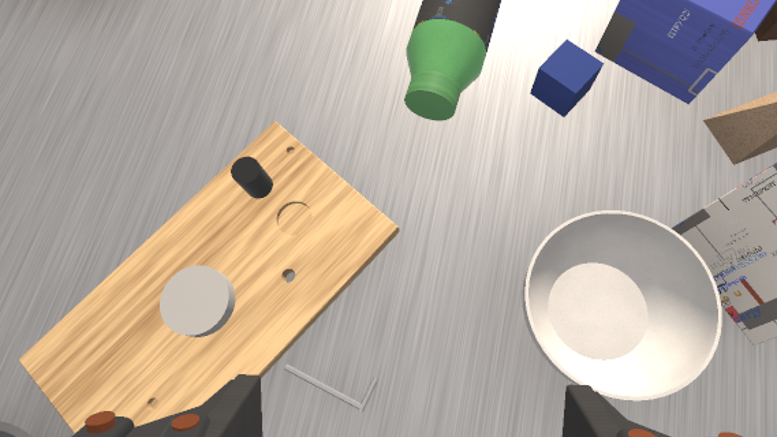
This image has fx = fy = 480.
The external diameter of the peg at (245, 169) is 0.6 in.
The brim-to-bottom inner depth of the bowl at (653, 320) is 1.3 in.
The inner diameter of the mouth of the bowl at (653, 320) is 3.3 in.
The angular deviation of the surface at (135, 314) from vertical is 90 degrees.
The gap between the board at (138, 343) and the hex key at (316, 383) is 0.2 in.
